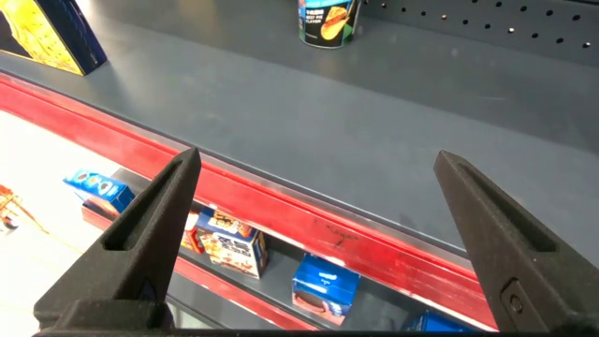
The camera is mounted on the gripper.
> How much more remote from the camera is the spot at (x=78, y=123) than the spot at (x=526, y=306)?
About 0.221 meters further away.
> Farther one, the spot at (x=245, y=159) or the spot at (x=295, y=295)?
the spot at (x=295, y=295)
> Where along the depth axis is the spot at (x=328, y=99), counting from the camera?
0.305 meters.
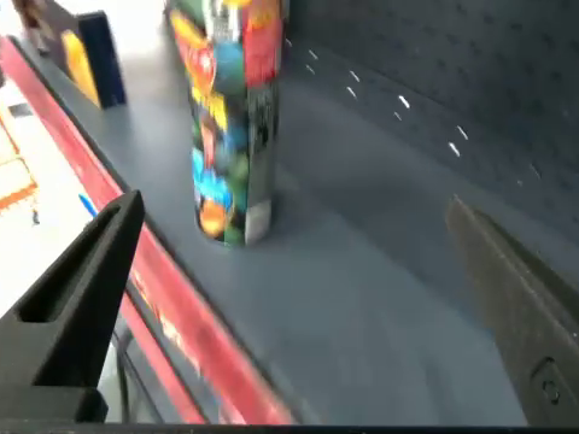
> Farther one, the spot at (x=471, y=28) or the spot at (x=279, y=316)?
the spot at (x=471, y=28)
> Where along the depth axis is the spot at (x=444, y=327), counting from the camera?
0.293 meters.
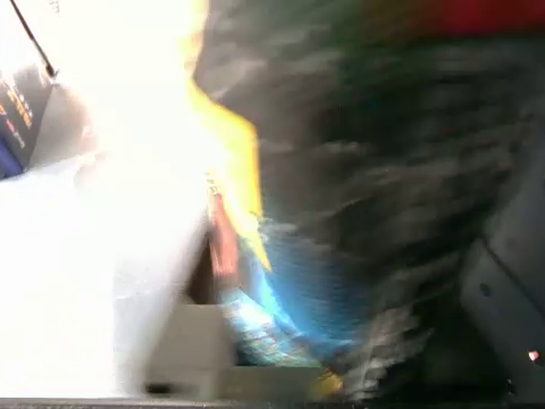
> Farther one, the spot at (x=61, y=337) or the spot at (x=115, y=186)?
the spot at (x=115, y=186)
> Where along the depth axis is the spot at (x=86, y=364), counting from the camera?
0.172 meters.
